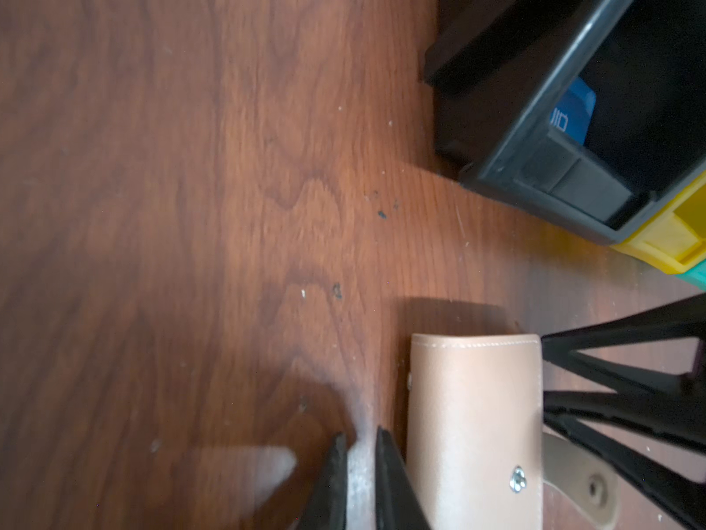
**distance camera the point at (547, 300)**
About 17.5 cm from the camera.

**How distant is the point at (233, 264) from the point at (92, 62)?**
Looks like 5.8 cm.

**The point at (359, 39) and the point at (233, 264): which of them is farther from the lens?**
That's the point at (359, 39).

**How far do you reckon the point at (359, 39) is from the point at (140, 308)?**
Around 12.0 cm.

